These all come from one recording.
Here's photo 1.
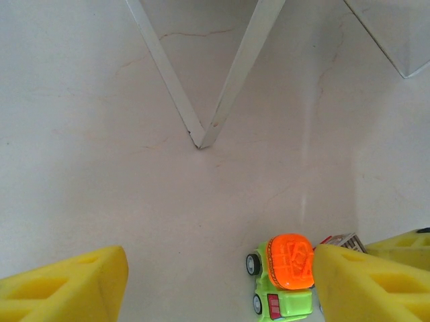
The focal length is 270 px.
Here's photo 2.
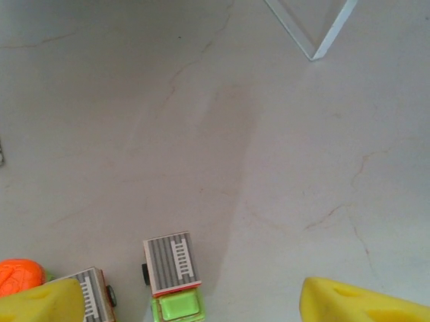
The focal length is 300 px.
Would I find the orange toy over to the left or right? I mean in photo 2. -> left
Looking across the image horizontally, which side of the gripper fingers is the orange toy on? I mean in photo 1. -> right
